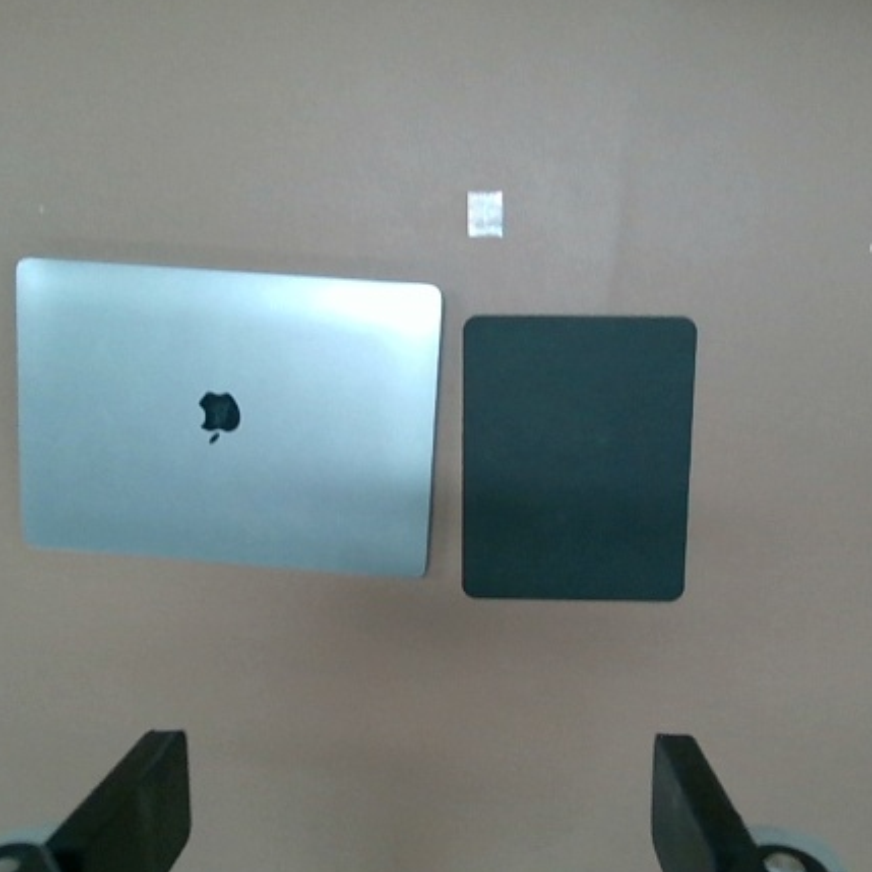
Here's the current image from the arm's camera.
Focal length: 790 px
how much do we shift the wrist sideways to center the fingers on the small pale scrap
[mm] -> Right by 20 millimeters
300 millimeters forward along the gripper axis — would that still leave it short of the laptop @ (214,415)? True or false? -> True
How far ahead, along the approach direction, is the small pale scrap from the gripper fingers (mm)? -> Roughly 399 millimeters
lateral delta fingertips to the laptop @ (214,415)
[mm] -> Left by 175 millimeters
